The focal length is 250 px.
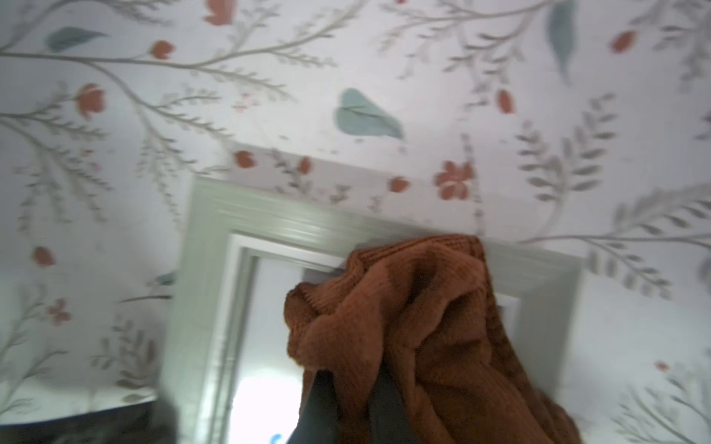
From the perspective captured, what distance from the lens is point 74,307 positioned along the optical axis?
0.398 feet

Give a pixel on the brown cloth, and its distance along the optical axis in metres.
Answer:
(404, 307), 0.089 metres

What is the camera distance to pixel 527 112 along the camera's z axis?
105 mm

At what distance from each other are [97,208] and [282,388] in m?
0.119

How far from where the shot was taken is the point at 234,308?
10.4cm

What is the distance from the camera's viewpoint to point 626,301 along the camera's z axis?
10.3 centimetres

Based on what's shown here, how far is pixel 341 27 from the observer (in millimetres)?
110

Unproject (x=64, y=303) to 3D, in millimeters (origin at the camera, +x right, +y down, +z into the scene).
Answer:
(-141, 40, 122)

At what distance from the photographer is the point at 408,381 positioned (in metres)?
0.080

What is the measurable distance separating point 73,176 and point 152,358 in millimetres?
91

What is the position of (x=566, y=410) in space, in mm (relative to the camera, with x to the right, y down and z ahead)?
(91, 77, 105)

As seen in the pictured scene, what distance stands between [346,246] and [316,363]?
3.9cm

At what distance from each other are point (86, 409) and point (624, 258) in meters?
0.255

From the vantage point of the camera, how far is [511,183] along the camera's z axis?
0.106 meters

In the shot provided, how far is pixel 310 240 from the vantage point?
0.097 m
